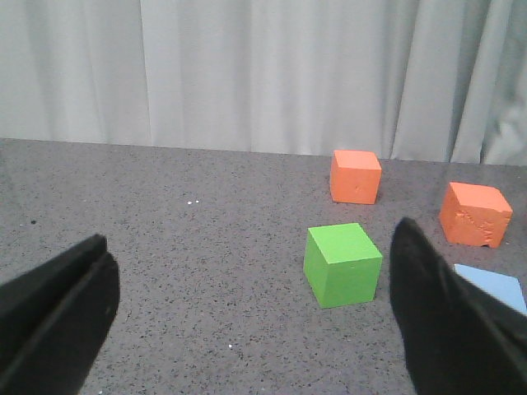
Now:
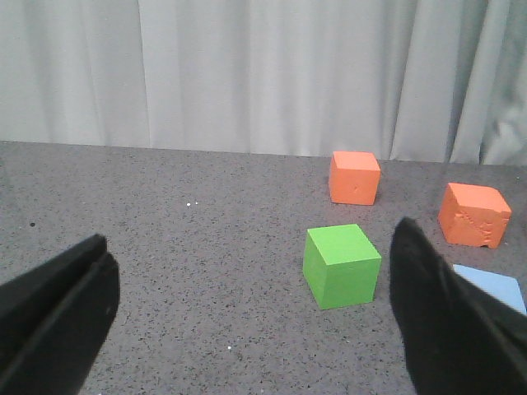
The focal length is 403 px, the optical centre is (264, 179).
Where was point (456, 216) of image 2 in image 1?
[457, 215]
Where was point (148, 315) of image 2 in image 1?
[149, 313]
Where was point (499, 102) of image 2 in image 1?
[500, 102]
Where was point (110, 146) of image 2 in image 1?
[111, 144]
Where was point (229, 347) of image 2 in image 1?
[230, 346]
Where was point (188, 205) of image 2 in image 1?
[189, 203]
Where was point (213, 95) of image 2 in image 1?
[214, 93]
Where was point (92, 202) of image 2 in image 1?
[93, 199]
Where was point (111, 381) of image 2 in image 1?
[112, 379]
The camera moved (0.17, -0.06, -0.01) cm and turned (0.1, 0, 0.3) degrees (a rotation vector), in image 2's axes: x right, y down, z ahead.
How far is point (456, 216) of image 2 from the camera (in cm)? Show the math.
In image 1: (457, 215)
Lens distortion: small
Without the rotation = (457, 215) rotated by (-0.1, 0, -0.3) degrees = (457, 215)
Parallax in x = 457 - 456 = 1 px, too small to triangulate
Depth by eye ≈ 51.6 cm
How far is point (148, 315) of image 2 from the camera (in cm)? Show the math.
In image 1: (149, 313)
Lens distortion: small
Without the rotation = (149, 313) rotated by (-0.1, 0, -0.3) degrees = (150, 314)
Parallax in x = 150 - 148 = 2 px, too small to triangulate
Depth by eye ≈ 41.2 cm
